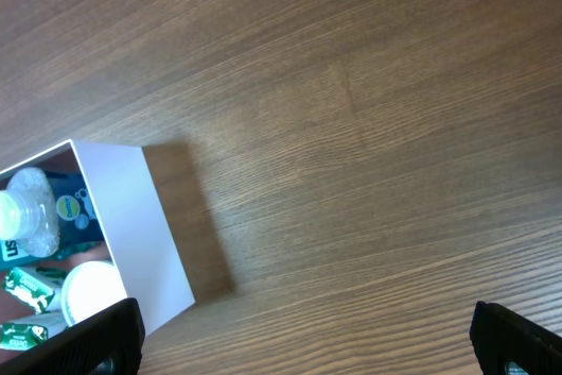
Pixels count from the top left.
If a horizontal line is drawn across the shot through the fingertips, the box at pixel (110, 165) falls above it.
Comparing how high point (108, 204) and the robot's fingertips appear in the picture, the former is higher.
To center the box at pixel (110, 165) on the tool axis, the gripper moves 20.4 cm to the left and 4.6 cm down.
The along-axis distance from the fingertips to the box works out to 24.4 cm.
